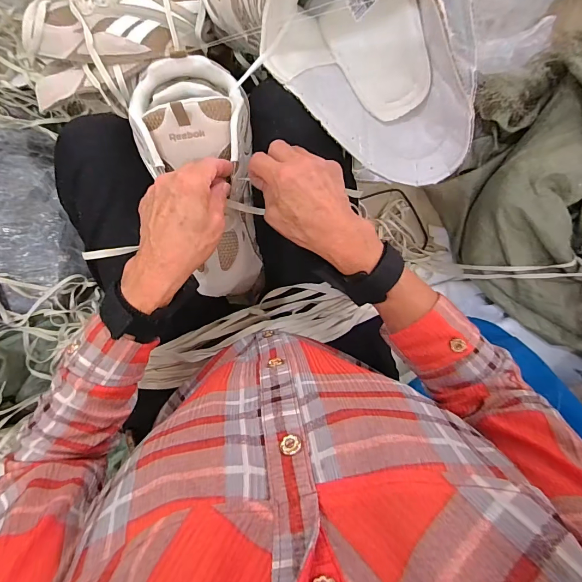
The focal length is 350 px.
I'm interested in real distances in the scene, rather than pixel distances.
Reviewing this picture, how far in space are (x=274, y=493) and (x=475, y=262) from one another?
68.6 cm

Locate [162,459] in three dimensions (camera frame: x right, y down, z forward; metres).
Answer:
(-0.075, 0.096, 0.197)

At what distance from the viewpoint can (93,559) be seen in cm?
16.3

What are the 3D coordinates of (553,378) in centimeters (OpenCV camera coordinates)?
(46.0, 15.1, 66.4)

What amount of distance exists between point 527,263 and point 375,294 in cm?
49.5

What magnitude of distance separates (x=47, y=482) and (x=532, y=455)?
0.334 metres

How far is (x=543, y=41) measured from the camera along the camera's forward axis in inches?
26.96

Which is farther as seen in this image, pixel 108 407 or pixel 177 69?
pixel 177 69

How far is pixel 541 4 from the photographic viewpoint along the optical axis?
689 millimetres

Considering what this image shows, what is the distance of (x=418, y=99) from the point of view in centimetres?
33.4

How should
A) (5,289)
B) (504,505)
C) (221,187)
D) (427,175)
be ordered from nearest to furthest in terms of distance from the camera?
(504,505) → (221,187) → (427,175) → (5,289)

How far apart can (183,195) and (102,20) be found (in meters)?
0.291

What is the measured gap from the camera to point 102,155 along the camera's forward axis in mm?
351

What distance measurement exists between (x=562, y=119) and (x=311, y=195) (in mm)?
609

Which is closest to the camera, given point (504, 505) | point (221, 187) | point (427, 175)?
point (504, 505)

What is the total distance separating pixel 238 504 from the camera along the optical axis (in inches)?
7.07

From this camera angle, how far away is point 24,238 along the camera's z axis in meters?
0.568

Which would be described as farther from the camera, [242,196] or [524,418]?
[242,196]

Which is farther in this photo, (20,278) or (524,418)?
(20,278)

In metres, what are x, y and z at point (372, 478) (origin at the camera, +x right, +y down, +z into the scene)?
(0.040, 0.094, 0.184)

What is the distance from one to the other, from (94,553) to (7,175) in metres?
0.653

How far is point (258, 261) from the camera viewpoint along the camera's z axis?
0.434m

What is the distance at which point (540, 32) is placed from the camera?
66.0 centimetres
